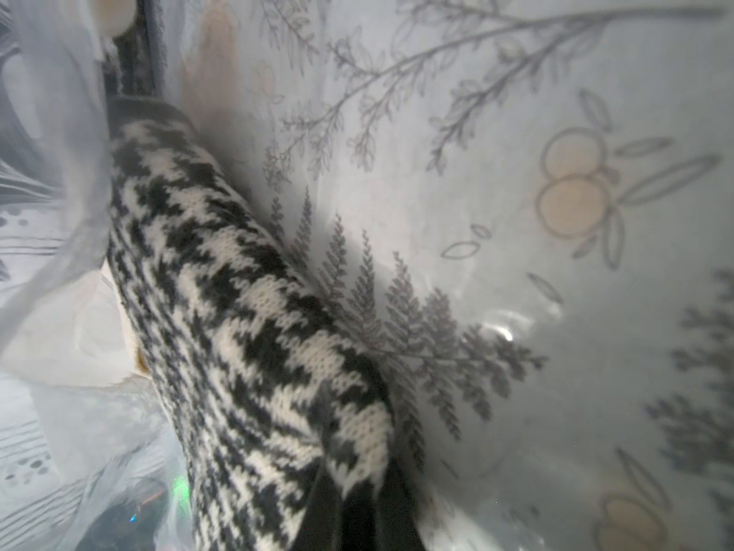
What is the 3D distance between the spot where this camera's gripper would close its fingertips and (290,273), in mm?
57

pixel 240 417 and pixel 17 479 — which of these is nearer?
pixel 240 417

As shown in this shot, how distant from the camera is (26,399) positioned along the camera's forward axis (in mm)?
536

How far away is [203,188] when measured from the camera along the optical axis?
0.116 m

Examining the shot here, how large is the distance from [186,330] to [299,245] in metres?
0.049

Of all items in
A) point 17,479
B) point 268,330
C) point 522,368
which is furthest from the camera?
point 17,479

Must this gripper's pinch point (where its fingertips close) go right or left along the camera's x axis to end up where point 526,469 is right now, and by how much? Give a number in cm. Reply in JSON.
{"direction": "right", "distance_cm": 3.8}

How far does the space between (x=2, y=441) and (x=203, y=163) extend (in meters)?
0.784

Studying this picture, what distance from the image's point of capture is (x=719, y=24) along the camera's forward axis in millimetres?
39

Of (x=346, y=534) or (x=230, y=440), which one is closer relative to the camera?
(x=346, y=534)

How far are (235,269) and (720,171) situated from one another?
10.5 cm

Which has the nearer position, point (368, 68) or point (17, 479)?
point (368, 68)

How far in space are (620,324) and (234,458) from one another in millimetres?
118

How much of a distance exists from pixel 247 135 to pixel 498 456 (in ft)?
0.447

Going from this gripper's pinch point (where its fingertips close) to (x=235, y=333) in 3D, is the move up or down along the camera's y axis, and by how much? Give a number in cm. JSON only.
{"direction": "up", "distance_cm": 3.5}

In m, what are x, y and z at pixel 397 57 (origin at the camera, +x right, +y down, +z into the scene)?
(0.007, -0.046, 0.070)

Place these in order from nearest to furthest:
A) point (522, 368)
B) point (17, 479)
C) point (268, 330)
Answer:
point (522, 368), point (268, 330), point (17, 479)

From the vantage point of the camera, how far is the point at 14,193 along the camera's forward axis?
0.453 m

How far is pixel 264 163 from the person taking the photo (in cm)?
12.4

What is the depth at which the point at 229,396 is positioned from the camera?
0.096 m

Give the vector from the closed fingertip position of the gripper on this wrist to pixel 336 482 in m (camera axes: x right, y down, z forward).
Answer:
(-0.004, -0.006, -0.024)

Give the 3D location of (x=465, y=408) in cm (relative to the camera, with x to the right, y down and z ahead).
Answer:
(2.4, 3.1, 7.7)

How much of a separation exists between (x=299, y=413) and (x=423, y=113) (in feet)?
0.247

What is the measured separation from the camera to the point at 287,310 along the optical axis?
3.58 inches

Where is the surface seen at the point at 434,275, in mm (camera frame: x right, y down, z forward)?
(16, 0, 75)

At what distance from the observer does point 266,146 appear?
0.392 feet

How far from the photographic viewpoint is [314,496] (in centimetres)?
6.9
